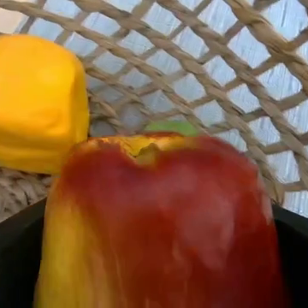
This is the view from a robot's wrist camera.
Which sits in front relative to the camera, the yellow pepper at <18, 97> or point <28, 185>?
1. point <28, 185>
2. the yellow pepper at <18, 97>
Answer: 2.
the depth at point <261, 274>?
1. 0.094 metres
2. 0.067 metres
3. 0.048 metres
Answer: 2.
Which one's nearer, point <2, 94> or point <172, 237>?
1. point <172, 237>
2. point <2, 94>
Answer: 1.
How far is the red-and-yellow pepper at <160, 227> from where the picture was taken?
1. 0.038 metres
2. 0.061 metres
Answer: 2.
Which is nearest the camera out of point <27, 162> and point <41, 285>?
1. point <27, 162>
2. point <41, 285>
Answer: 2.
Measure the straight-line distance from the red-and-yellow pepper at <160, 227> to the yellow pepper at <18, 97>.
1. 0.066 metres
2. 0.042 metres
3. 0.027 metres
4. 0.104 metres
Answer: 4.
